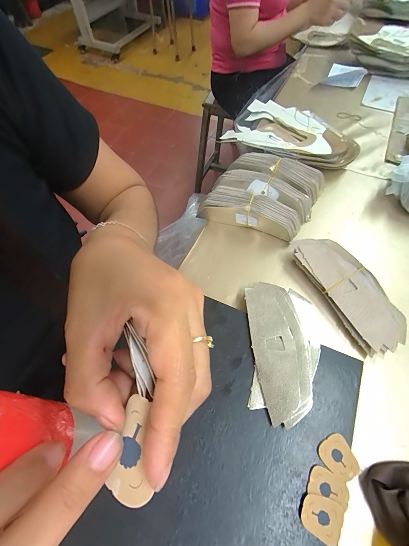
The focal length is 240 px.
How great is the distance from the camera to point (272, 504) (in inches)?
9.57

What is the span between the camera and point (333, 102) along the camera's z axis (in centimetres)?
69.4

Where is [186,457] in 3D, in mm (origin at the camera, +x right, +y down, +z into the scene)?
(-19, 199, 261)

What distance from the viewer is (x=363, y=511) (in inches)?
10.16

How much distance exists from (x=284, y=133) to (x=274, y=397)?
0.53 m

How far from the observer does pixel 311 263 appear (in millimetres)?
366

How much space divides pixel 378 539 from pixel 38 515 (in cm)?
34.3

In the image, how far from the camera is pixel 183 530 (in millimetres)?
235

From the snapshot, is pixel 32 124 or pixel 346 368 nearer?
pixel 32 124

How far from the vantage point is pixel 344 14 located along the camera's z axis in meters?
0.76

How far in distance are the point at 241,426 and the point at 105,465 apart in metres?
0.22

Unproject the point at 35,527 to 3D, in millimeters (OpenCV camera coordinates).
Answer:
(-58, 88, 84)

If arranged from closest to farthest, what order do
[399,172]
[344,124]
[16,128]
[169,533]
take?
1. [16,128]
2. [169,533]
3. [399,172]
4. [344,124]

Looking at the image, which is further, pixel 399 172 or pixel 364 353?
pixel 399 172

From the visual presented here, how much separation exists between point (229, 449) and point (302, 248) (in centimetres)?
29.0

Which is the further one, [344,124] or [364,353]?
[344,124]

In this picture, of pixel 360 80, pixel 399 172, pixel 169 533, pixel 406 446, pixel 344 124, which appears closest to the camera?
pixel 169 533

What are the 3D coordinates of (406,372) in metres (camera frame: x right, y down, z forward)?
(0.267, 0.131, 0.318)

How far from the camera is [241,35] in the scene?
691 millimetres

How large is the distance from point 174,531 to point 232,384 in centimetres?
14.5

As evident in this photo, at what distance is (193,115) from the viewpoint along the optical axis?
183.0 centimetres

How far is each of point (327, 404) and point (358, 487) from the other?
0.291 feet

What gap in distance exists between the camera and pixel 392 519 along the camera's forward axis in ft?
0.81
